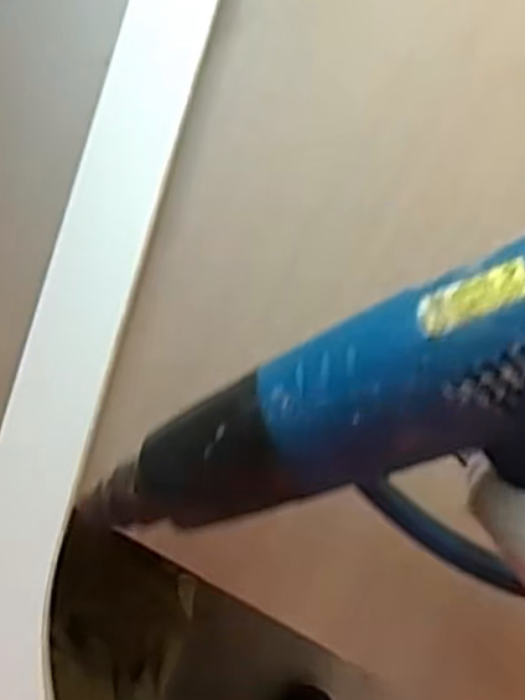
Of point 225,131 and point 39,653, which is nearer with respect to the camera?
point 39,653

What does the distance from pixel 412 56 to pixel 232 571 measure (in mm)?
324

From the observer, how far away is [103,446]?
511mm

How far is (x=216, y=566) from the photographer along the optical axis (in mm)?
497

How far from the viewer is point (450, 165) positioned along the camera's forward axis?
569 mm

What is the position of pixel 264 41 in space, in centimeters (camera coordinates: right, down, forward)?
(-0.3, -18.1, 57.0)

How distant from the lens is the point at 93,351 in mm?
493

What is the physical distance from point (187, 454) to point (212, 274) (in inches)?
5.74

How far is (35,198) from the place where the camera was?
53.0 cm

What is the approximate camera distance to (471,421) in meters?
0.374

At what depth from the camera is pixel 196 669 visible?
4.058 feet

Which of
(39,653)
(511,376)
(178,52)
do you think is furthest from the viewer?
(178,52)

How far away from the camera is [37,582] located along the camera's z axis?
1.546 feet

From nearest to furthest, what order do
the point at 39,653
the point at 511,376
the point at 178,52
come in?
the point at 511,376
the point at 39,653
the point at 178,52

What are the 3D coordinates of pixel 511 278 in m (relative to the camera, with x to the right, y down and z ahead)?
(0.092, -0.025, 0.367)

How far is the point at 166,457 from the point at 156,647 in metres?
0.728

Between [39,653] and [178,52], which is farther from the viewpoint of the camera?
[178,52]

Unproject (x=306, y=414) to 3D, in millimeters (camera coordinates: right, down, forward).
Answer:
(17, 28, 388)

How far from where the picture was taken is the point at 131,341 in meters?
0.524

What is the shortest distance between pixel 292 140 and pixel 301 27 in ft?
0.232

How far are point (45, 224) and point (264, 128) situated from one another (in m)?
0.141

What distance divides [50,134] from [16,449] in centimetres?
19.0
